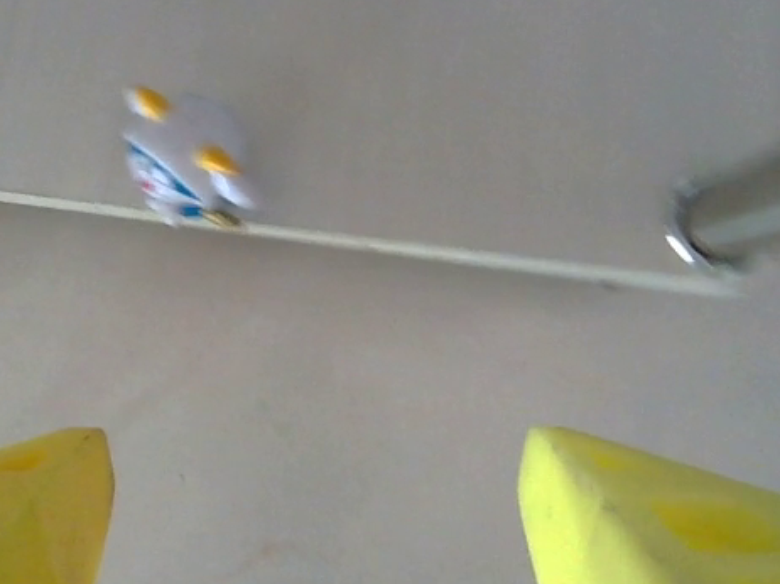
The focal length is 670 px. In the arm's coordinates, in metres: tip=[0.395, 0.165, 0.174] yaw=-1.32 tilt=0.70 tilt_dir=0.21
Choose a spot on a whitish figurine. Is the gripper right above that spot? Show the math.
Whitish figurine: pixel (184, 140)
Spot straight below the gripper: (298, 410)
Offset right in the image ≈ -0.029 m
Offset up in the image ≈ 0.066 m
Image right, in the arm's axes = (cos(yaw), sin(yaw)) = (cos(-1.32), sin(-1.32)) = (0.248, -0.969)
Image up, in the arm's axes = (-sin(yaw), cos(yaw)) = (0.969, 0.248)
Move = offset right * image right + offset up * image up = -0.029 * (0.248, -0.969) + 0.066 * (0.969, 0.248) = (0.057, 0.044) m
Goal = tip + move = (0.395, 0.165) + (0.057, 0.044) = (0.452, 0.209) m
Distance to move = sqrt(0.057^2 + 0.044^2) = 0.072 m
Lined up (within 0.02 m)? 0.072 >= 0.02, so no
